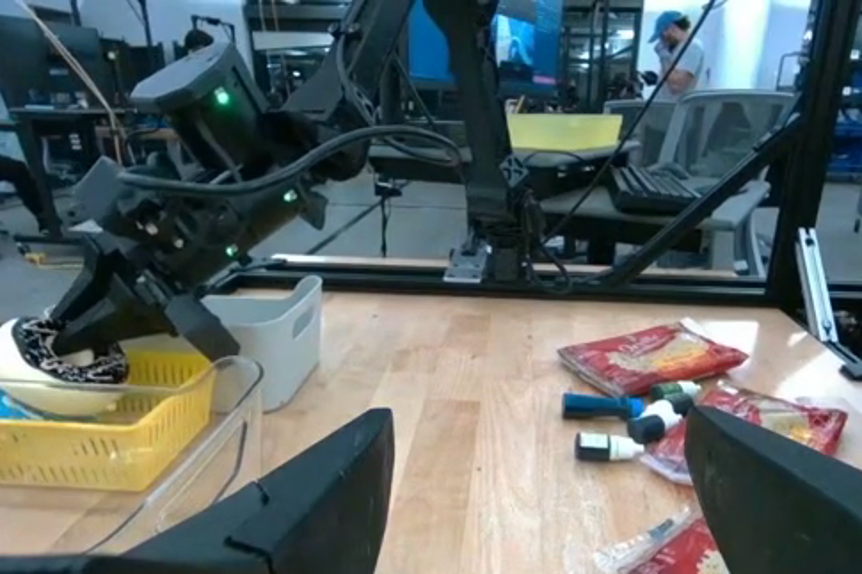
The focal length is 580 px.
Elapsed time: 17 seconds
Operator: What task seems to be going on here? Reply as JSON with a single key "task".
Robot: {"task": "a robot arm is handling an item at a yellow basket, either picking it up or putting it in"}
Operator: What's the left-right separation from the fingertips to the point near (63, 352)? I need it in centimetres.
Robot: Left 30.0cm
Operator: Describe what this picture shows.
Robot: A black robot arm reaches over a yellow basket on a wooden table, with red packets and small bottles on the right and a workspace with chairs and screens behind.
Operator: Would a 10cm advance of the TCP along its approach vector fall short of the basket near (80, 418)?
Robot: Yes
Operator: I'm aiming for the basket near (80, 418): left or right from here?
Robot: Left
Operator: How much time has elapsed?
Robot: 17 seconds have elapsed.
